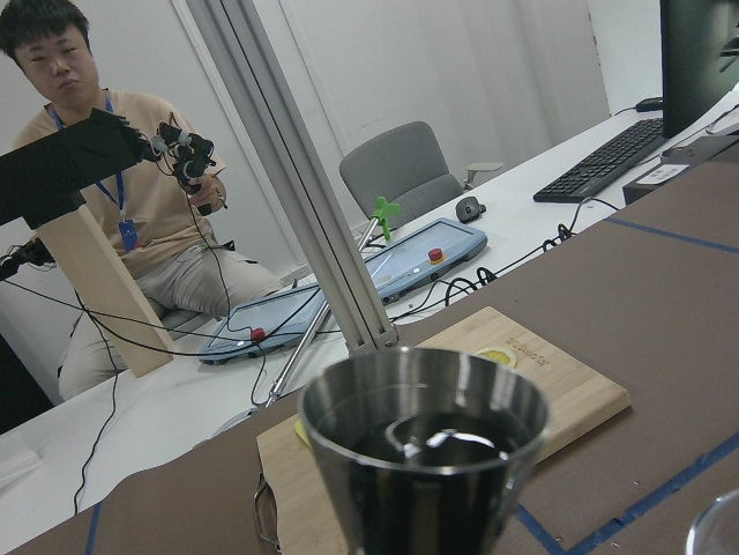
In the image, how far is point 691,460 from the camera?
0.407 meters

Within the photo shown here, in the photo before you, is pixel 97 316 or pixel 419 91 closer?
pixel 97 316

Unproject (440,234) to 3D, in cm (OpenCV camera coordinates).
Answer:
(16.0, -10.6, 122.1)

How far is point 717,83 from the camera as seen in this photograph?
37.99 inches

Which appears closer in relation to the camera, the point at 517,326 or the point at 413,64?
the point at 517,326

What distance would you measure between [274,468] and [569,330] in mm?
358

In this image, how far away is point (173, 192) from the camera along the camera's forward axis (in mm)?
1636

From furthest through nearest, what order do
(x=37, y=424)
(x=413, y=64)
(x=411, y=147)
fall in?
(x=413, y=64) → (x=411, y=147) → (x=37, y=424)

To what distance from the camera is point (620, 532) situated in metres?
0.380

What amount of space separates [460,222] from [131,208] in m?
0.990

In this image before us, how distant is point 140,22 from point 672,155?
6.899 feet

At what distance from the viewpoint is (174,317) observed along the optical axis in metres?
1.644

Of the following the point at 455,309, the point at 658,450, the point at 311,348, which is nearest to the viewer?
the point at 658,450

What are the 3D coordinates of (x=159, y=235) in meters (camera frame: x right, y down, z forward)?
(-0.637, -0.137, 1.628)

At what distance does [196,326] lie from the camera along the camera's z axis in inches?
62.82

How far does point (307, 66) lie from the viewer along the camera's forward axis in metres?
2.475

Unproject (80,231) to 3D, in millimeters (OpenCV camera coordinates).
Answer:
(-613, -103, 1134)

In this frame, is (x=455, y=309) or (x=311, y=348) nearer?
(x=455, y=309)

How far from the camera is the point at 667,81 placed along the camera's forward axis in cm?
85.6

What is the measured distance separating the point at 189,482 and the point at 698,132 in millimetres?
1251

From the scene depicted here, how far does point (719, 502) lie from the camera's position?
0.559ft

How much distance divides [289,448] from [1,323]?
2.249 m

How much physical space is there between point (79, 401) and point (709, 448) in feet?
4.212
